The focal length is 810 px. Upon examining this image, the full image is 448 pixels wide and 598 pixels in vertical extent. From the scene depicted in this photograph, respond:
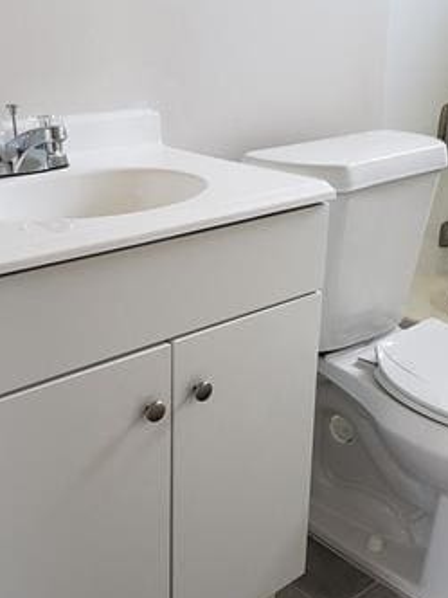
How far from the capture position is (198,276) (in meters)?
1.04

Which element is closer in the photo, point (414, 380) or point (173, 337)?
point (173, 337)

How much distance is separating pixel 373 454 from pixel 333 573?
26cm

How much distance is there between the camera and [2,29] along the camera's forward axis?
1.21 meters

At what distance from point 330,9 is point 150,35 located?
1.49 ft

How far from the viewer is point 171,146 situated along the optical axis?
1487 mm

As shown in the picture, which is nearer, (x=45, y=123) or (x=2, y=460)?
(x=2, y=460)

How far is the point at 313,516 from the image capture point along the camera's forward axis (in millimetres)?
1746

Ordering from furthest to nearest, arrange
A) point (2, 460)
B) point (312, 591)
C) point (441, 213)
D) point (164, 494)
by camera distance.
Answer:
1. point (441, 213)
2. point (312, 591)
3. point (164, 494)
4. point (2, 460)

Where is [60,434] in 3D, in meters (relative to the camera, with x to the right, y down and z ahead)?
(-0.19, 0.16, 0.95)

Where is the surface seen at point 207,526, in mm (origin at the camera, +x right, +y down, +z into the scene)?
(-24, 340, 1192)

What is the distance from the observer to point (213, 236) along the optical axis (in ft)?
3.40

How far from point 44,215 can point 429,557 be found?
0.96 m

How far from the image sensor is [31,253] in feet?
2.80

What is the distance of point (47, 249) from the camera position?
0.87 metres

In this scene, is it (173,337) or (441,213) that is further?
(441,213)

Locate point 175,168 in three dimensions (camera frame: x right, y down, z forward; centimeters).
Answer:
(-8, -20, 127)

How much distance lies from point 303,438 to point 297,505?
0.41 ft

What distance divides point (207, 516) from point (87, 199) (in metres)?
0.52

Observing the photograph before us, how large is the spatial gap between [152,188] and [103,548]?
1.82 ft

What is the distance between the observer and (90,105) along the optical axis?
1350 mm

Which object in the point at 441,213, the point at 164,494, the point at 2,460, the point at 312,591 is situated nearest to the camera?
the point at 2,460

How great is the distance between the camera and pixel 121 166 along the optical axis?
1.28 m
